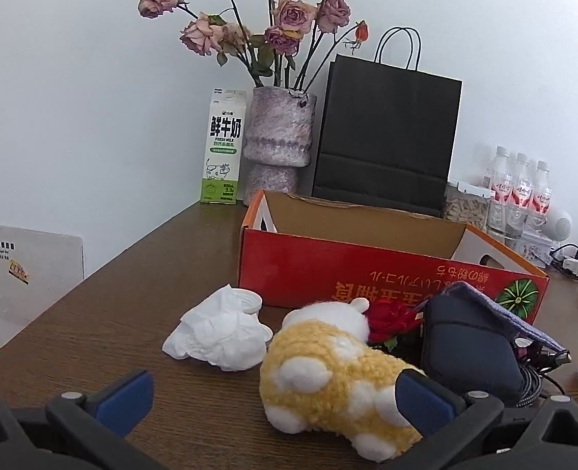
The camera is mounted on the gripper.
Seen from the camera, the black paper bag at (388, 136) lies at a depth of 707 millimetres.
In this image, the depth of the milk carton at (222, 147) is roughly 743 millimetres.
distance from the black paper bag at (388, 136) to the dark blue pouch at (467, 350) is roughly 552 millimetres
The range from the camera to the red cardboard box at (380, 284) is 345 millimetres.
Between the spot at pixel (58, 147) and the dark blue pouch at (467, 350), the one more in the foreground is the dark blue pouch at (467, 350).
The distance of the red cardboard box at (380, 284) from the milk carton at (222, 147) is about 504 millimetres.
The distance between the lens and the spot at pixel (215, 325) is 249 millimetres.
